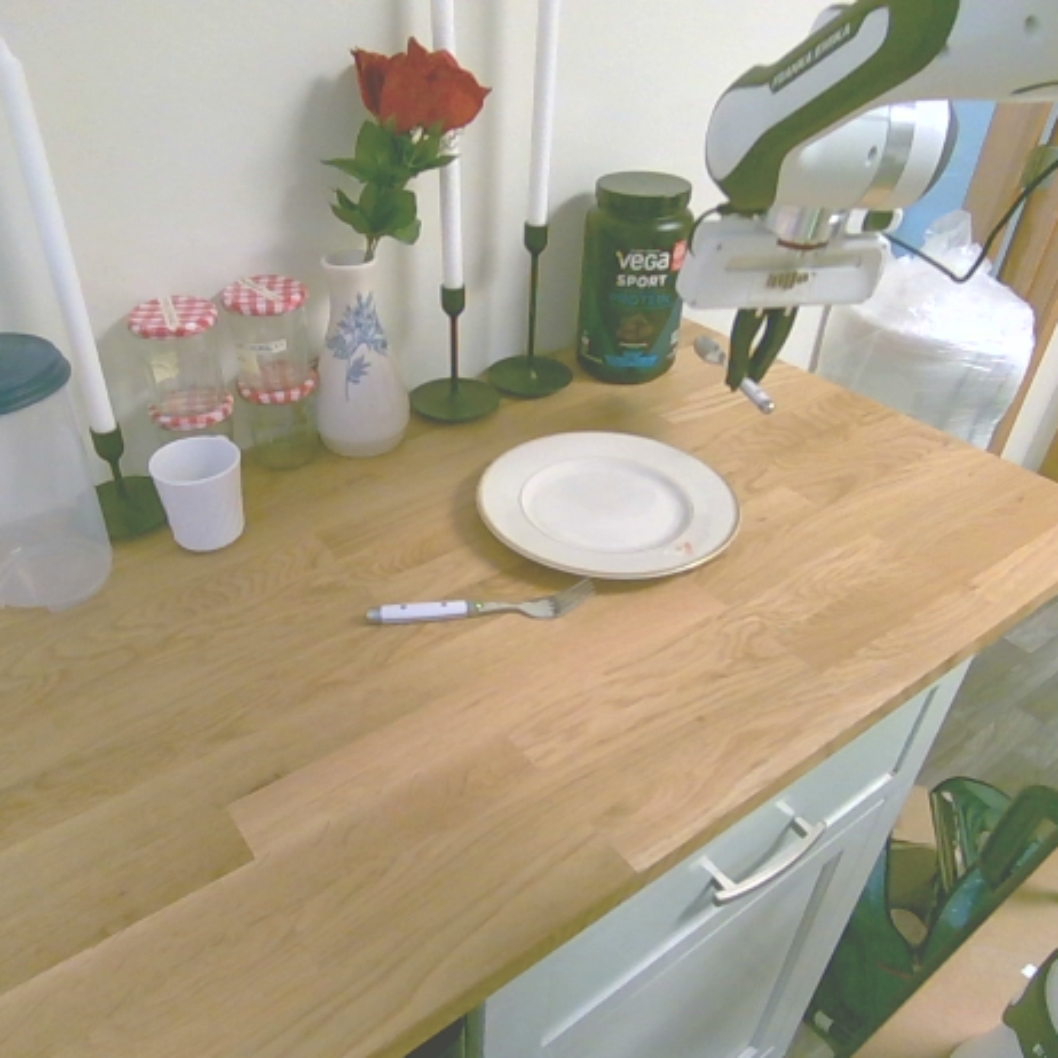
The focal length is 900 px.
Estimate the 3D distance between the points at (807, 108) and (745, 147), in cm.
6.7
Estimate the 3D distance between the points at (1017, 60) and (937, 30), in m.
0.04
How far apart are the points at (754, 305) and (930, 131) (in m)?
0.23
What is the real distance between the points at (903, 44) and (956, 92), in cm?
4.4
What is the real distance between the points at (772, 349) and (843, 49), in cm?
37.6
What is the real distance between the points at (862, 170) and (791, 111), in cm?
9.5
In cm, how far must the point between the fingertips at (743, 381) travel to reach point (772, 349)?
4.7
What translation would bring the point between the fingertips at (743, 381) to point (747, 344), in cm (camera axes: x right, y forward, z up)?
-1.1, -4.4, 2.8
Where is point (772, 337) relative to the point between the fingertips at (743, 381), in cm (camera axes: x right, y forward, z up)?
1.4, -4.4, 3.5
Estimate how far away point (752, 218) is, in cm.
80.4
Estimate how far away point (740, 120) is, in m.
0.65
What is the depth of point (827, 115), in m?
0.57
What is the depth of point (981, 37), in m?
0.48
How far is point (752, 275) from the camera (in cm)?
82.7
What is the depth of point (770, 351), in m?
0.90
